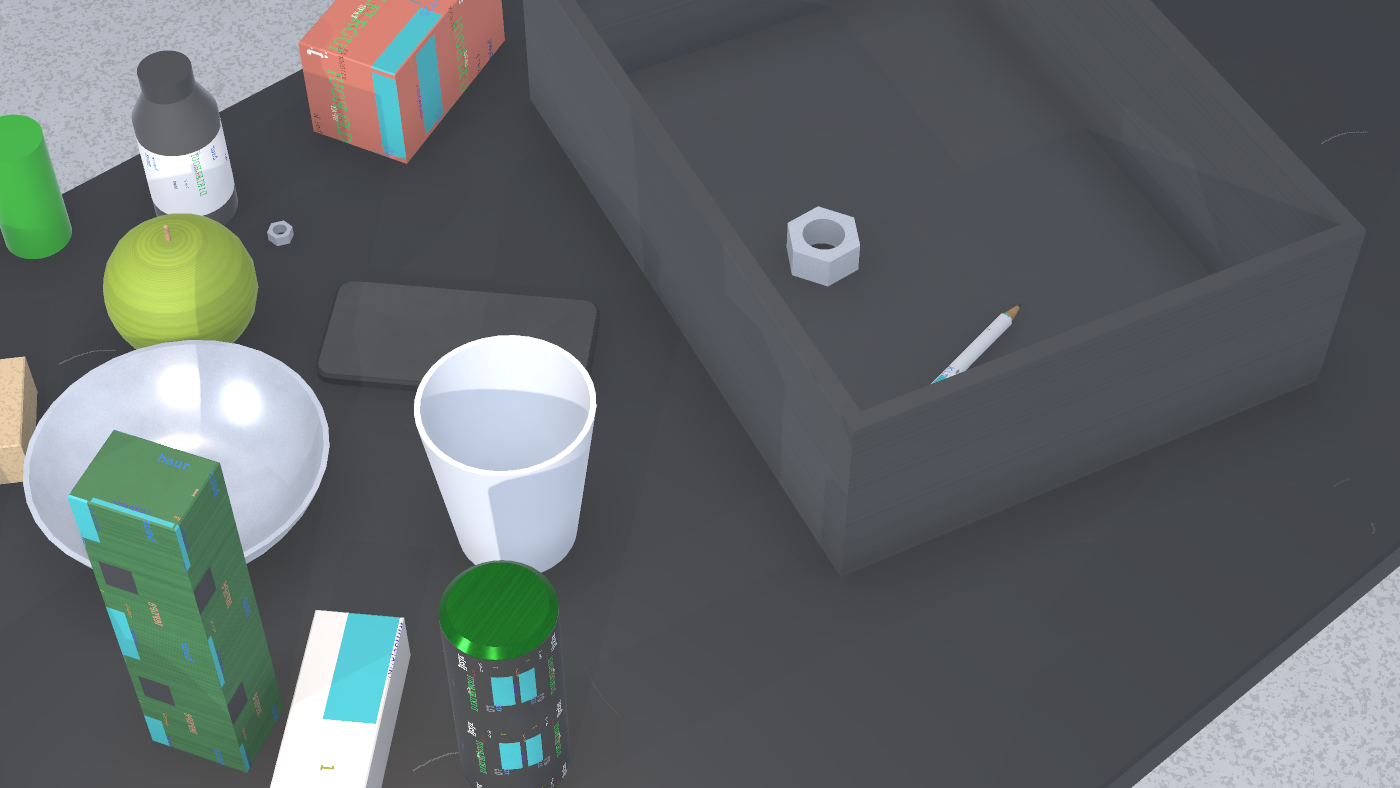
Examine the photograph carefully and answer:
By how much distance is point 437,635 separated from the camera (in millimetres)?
1149

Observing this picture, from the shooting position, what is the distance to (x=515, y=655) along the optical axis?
986 millimetres

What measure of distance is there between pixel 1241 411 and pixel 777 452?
0.855 feet

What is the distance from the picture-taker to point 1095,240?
52.01 inches

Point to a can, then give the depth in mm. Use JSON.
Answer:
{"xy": [506, 676], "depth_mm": 996}

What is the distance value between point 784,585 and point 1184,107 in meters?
0.358

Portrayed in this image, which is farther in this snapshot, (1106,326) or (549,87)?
(549,87)

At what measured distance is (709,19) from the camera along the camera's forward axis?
1409 millimetres

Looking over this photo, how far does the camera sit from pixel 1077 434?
1.179 metres

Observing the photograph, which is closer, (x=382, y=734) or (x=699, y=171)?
(x=382, y=734)

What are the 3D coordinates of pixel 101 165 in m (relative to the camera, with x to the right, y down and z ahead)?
(-0.683, -0.261, 2.592)

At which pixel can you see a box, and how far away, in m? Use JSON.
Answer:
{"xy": [394, 67], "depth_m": 1.312}

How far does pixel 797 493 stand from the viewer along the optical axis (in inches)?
46.83

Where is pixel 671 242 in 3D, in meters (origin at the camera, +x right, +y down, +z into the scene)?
(-0.016, -0.083, 1.239)

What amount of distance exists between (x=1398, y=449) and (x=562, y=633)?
0.462m

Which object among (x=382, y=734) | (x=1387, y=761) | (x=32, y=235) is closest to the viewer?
(x=382, y=734)

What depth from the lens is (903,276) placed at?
1.303 m

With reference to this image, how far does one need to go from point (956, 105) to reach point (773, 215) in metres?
0.148

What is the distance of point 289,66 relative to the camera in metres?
2.699
